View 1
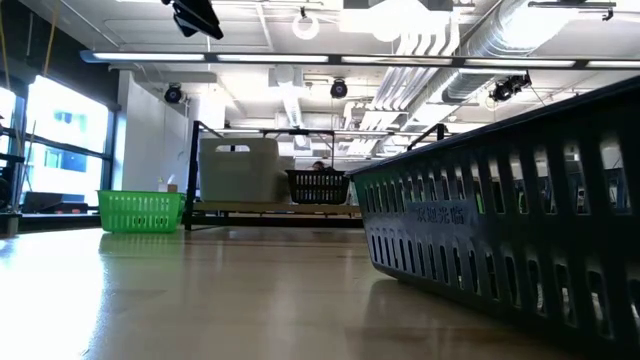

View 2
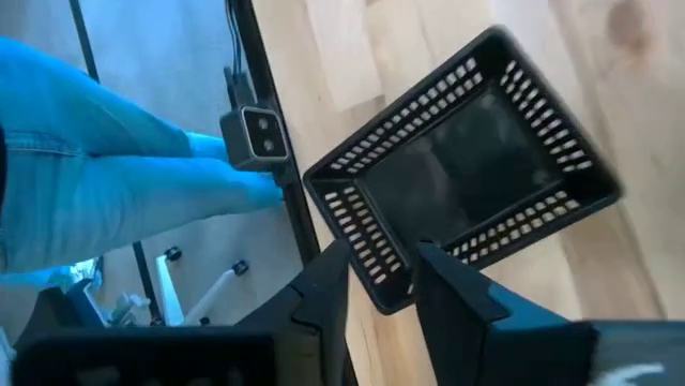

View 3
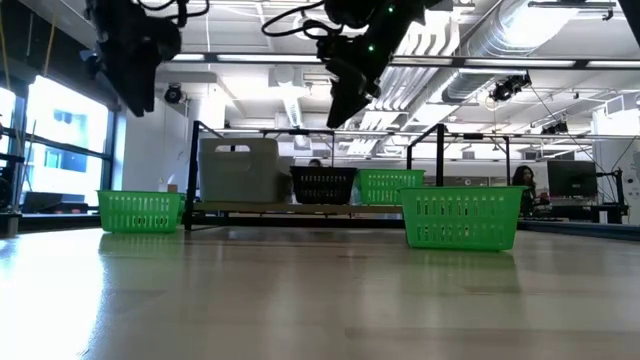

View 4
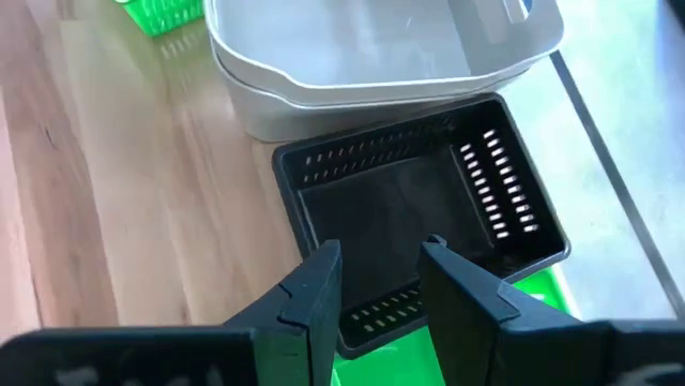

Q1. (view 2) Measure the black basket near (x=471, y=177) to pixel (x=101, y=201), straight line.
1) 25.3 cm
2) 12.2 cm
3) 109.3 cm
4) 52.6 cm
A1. 4

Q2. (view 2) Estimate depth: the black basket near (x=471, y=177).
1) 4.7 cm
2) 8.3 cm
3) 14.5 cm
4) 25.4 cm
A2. 4

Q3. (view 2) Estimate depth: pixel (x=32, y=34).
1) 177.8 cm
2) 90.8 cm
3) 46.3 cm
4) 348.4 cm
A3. 1

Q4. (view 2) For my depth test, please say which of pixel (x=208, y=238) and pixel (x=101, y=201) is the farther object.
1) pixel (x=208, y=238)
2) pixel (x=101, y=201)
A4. 1

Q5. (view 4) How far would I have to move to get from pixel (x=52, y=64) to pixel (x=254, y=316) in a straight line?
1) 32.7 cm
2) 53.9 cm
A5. 1

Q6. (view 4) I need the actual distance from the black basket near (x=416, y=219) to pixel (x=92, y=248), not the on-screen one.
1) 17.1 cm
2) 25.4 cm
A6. 2

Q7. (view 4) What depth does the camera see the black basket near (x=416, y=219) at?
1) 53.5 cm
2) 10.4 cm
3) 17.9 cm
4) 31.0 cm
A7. 4

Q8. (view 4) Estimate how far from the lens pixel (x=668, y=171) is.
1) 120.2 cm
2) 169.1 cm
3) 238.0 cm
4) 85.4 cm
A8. 2

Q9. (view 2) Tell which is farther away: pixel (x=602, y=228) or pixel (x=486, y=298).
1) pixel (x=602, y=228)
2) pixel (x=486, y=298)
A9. 1

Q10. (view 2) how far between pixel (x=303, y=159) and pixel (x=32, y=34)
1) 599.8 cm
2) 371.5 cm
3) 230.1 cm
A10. 3

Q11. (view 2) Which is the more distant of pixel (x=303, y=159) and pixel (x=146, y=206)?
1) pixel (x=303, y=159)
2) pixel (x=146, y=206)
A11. 2

